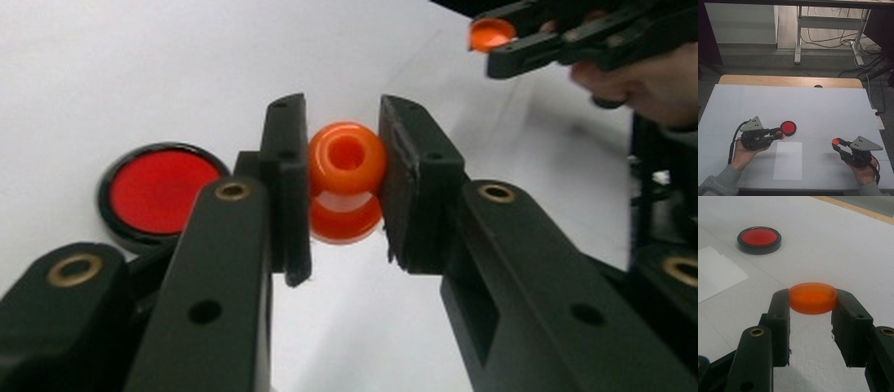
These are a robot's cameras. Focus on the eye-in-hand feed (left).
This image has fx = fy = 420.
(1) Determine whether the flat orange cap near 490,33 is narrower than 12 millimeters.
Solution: No
